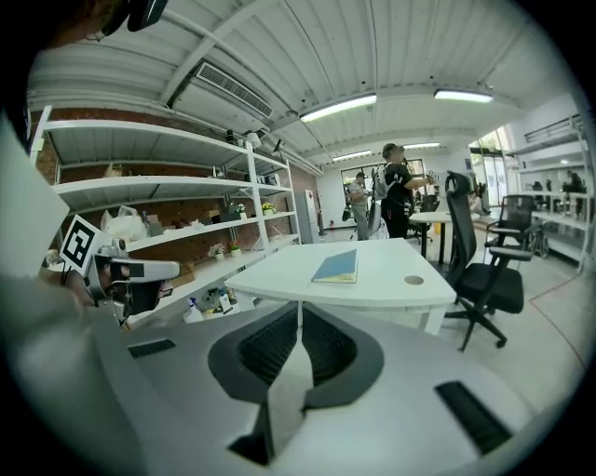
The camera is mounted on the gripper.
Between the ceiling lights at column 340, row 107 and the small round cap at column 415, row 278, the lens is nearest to the small round cap.
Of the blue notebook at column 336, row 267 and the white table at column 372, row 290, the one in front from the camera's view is the white table.
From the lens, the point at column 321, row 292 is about 0.39m away.
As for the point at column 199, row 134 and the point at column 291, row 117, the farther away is the point at column 291, row 117.
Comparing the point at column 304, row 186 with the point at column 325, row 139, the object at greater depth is the point at column 304, row 186.
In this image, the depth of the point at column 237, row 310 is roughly 1.21m.
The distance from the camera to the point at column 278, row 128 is 2.33m.
